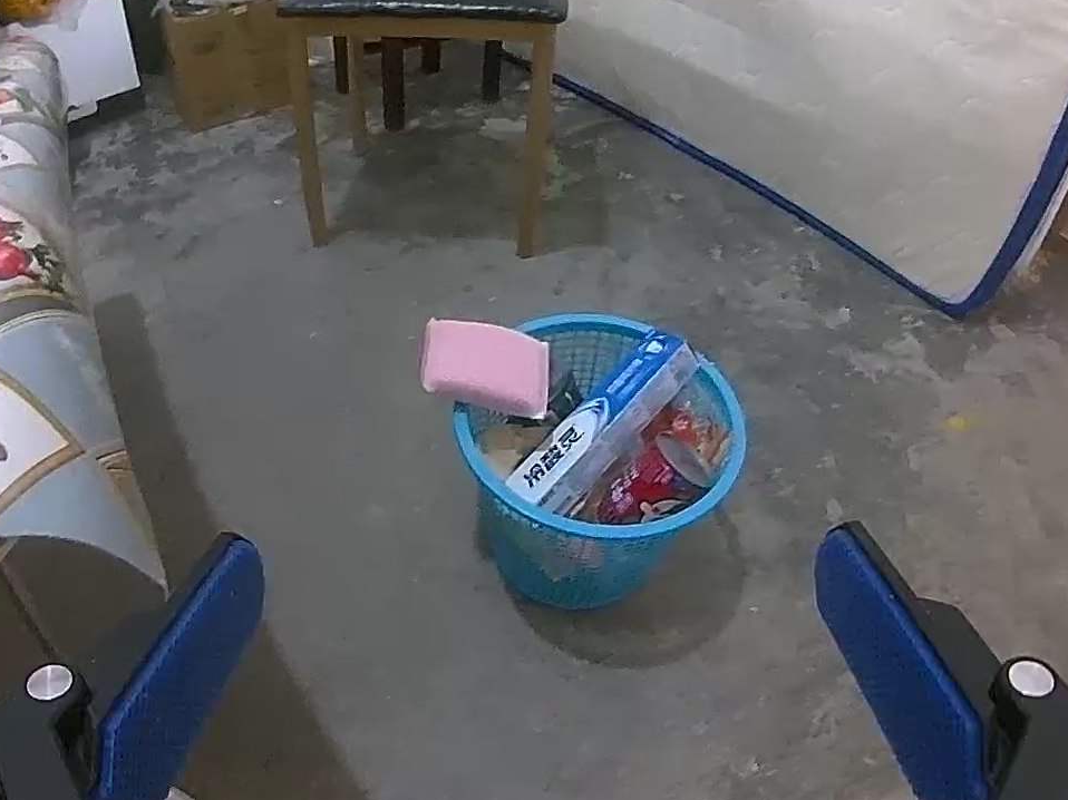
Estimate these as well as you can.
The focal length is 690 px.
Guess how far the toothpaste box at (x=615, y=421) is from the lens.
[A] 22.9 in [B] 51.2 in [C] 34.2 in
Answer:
[A]
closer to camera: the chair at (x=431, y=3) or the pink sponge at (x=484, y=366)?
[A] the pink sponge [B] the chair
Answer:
[A]
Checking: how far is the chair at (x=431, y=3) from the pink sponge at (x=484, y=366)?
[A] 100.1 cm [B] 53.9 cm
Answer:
[B]
